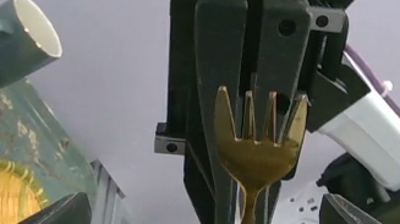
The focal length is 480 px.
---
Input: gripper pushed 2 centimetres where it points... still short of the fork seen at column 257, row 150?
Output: Yes.
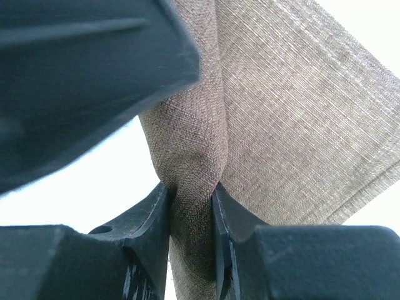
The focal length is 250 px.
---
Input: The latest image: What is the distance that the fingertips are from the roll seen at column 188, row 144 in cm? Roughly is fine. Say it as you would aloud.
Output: Four centimetres.
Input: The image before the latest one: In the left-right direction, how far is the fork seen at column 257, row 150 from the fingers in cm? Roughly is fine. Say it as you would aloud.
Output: Right: two centimetres.
